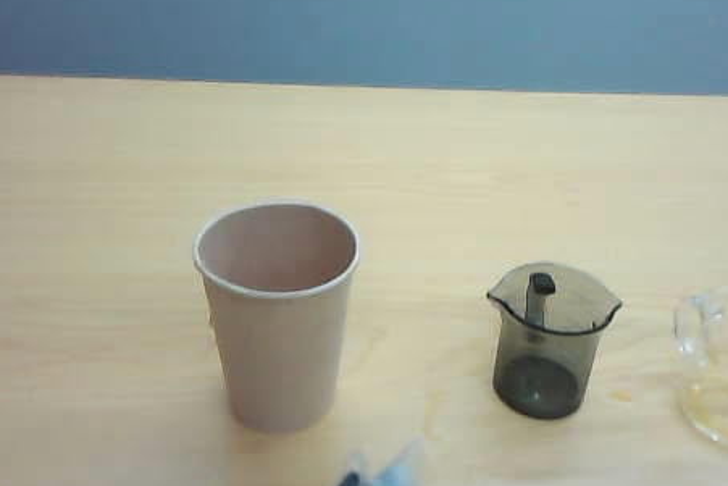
The true length of the paper cup at (x=278, y=314), not its pixel size, is 4 in.
The true width of the paper cup at (x=278, y=314) is 2 in.
